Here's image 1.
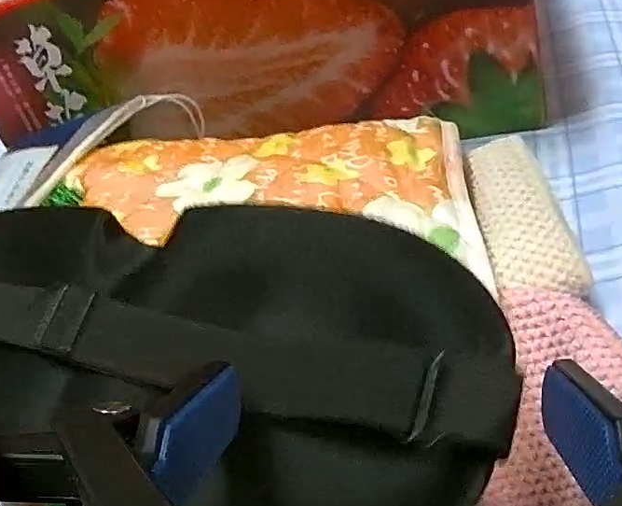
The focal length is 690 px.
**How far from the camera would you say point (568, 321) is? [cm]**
It's roughly 20.0 cm from the lens.

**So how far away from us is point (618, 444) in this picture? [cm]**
That's 8.9 cm.

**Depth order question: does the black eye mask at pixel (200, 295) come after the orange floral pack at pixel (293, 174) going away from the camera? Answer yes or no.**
no

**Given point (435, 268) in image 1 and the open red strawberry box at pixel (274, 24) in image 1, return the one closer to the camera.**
Point (435, 268) in image 1 sits closer.

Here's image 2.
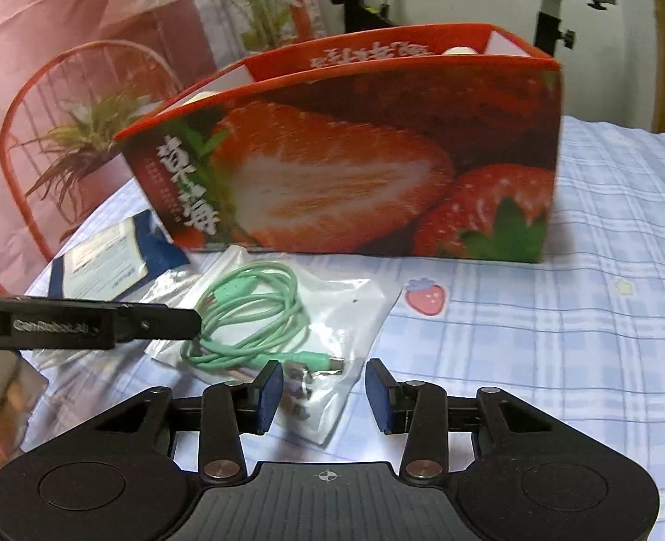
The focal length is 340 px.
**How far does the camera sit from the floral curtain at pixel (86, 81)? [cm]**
About 44.8 cm.

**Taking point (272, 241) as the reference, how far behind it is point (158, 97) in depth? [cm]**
Roughly 32.8 cm.

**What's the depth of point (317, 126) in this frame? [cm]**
17.7 cm from the camera.

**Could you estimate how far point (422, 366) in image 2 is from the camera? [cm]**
Somewhere near 16.6 cm.

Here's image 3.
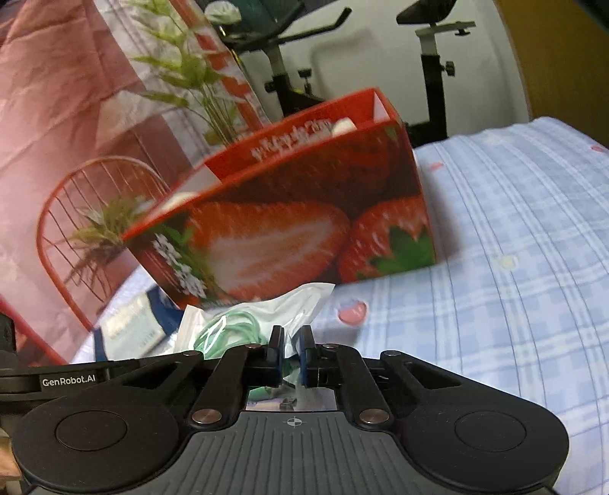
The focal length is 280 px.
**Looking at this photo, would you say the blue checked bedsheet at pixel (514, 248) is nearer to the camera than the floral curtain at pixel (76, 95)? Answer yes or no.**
yes

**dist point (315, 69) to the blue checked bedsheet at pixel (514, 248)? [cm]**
Best guess: 128.6 cm.

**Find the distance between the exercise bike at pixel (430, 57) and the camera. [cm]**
Looks like 62.2 cm.

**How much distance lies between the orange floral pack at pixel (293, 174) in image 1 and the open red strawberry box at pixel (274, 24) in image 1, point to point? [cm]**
roughly 9.9 cm

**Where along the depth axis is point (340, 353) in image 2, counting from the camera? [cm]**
Estimated at 18.2 cm.

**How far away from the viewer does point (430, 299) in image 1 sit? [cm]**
Depth: 16.0 cm.

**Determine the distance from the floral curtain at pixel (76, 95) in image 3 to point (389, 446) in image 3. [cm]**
87.9 cm or so.

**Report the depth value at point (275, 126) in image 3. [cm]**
It's roughly 38.5 cm from the lens.

